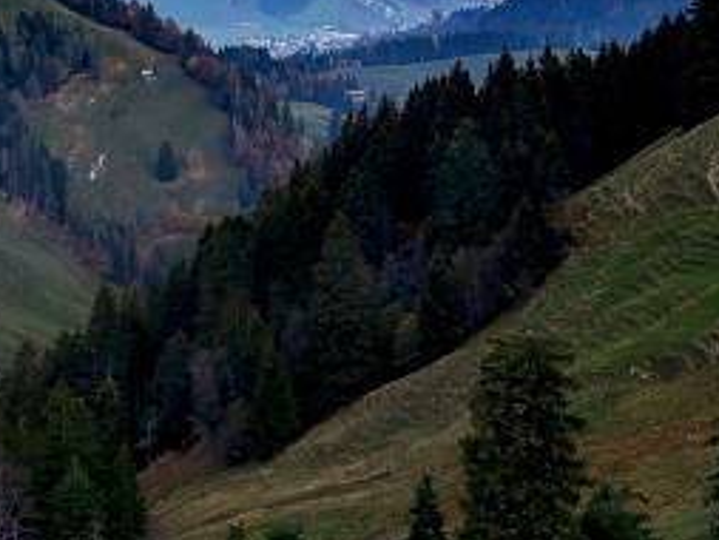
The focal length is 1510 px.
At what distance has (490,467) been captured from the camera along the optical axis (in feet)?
183

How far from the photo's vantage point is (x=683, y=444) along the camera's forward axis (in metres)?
77.6

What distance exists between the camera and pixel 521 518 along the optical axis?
5543cm

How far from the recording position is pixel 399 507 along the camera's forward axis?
78394 mm
